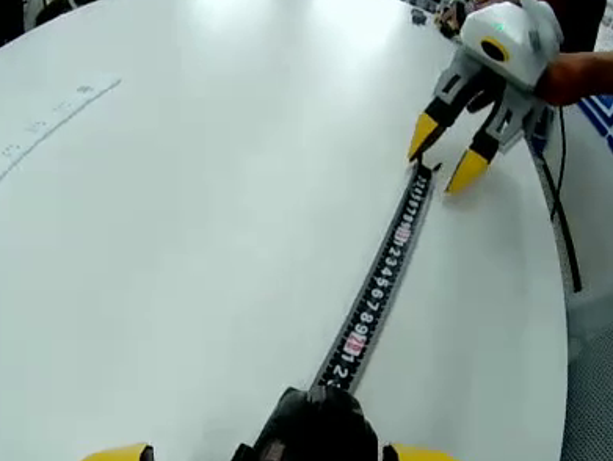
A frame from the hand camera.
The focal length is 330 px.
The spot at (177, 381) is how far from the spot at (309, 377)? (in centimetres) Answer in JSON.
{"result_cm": 7.9}
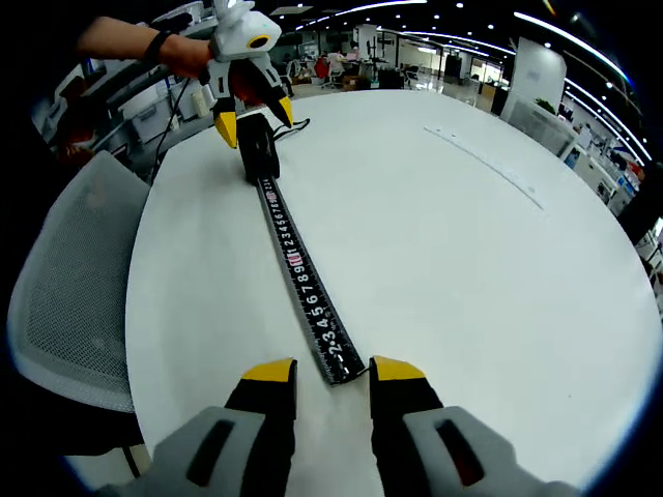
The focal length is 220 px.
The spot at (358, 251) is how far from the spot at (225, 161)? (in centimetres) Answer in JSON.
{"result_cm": 30.7}
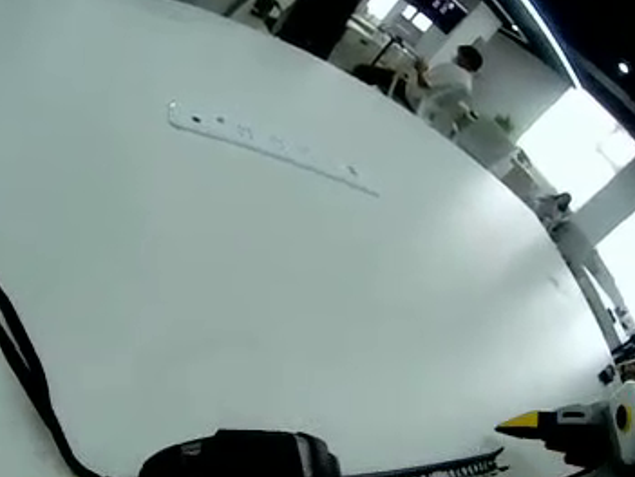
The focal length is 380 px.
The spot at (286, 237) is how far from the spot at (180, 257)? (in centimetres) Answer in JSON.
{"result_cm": 11.2}
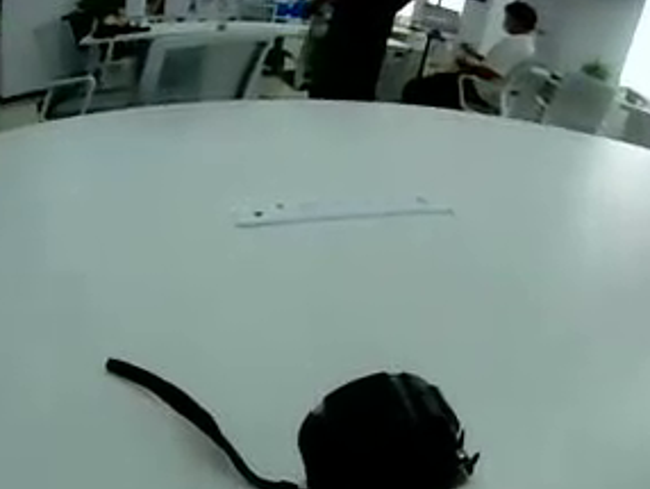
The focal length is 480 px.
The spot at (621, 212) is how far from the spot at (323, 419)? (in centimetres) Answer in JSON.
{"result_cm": 73.7}
